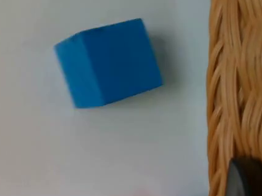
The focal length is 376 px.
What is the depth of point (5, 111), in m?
0.266
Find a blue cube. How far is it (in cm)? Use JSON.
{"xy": [109, 62], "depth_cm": 25.5}
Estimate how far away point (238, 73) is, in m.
0.108
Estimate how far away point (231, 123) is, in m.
0.111
